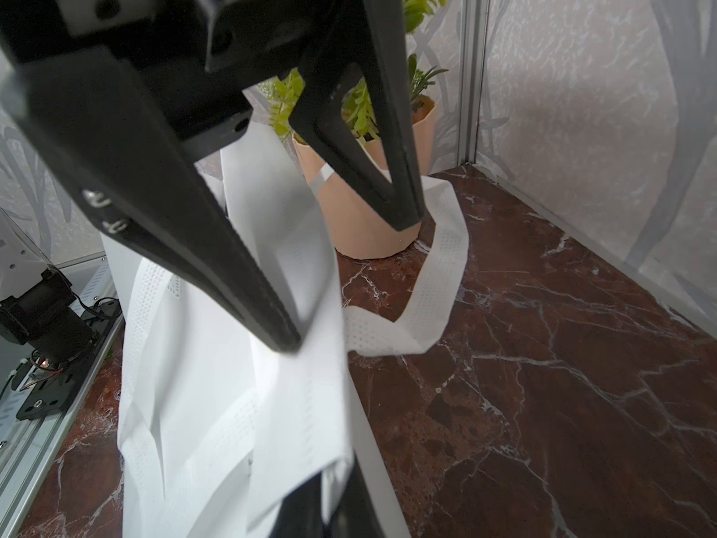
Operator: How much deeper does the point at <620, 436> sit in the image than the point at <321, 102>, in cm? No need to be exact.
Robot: Approx. 15 centimetres.
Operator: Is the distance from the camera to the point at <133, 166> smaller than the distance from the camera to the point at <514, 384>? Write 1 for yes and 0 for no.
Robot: 1
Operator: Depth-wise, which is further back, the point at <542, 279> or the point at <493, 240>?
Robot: The point at <493, 240>.
